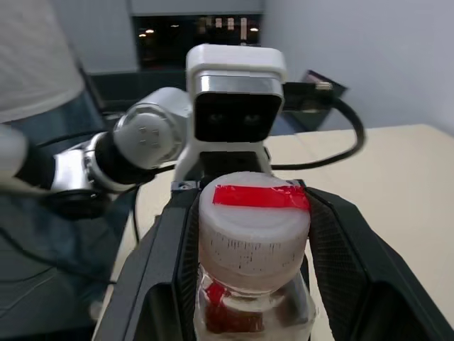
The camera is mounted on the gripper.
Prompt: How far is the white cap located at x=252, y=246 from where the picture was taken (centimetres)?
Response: ~8.1 centimetres.

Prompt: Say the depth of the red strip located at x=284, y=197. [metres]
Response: ~0.093 metres.

